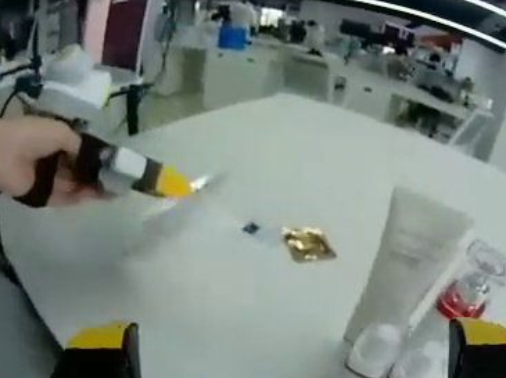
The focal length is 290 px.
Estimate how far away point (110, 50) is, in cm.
57.5
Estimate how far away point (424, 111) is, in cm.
301.0
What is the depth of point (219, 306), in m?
0.294
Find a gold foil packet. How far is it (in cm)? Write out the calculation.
Pixel: (307, 243)
Edges: (286, 245), (330, 245)
Apparent size = 330 - 286 = 44 px
Physical size ≈ 6.4 cm
Distance from the camera = focal length × physical size / apparent size = 290 × 6.4 / 44 = 42.2 cm
